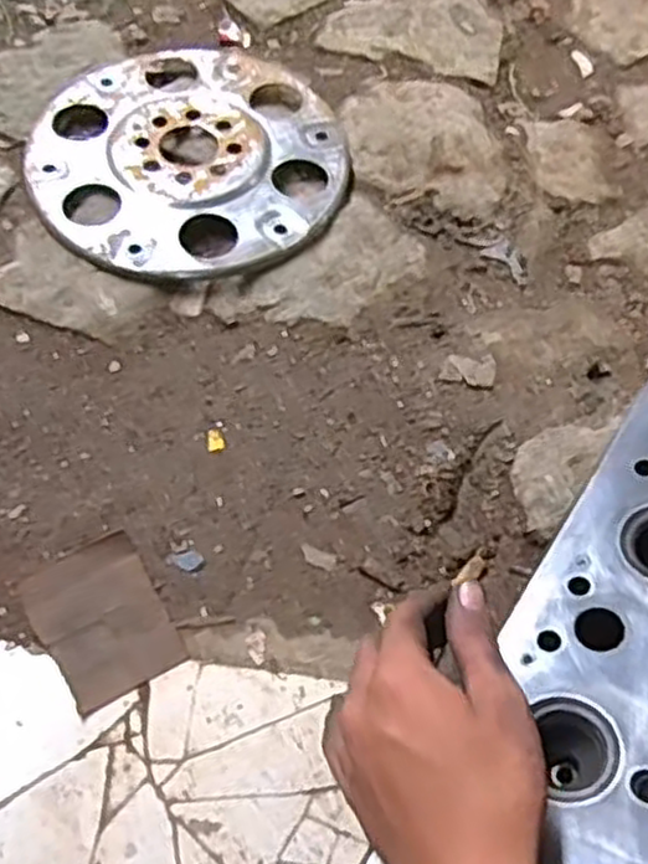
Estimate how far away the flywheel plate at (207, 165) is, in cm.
76.5
